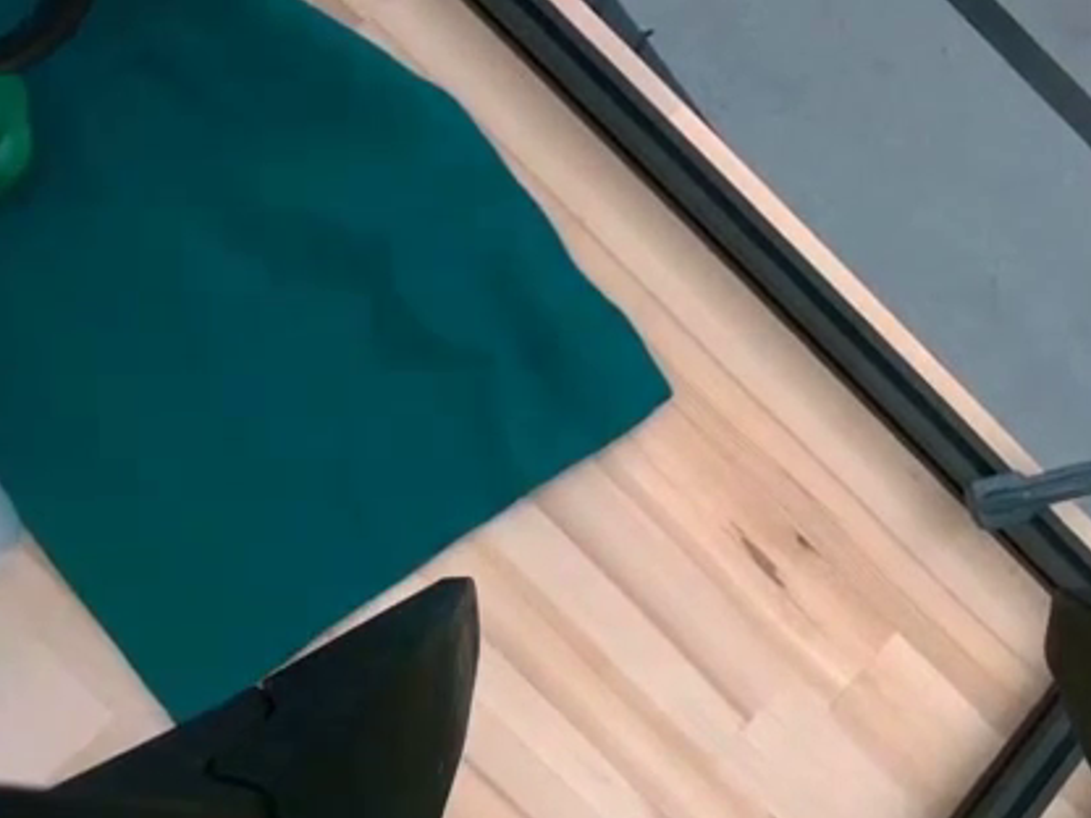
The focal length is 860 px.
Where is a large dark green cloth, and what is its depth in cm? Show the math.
Position in the image: (268, 347)
Edge pixels: (46, 64), (429, 556)
Span in the image = √((429 - 46)² + (556 - 64)²) = 624 px
Actual span ≈ 24.1 cm
Distance = focal length · actual span / span in the image = 860 · 24.1 / 624 = 33.2 cm
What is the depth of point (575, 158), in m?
0.371
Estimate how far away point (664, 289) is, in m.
0.371
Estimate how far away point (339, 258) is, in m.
0.340
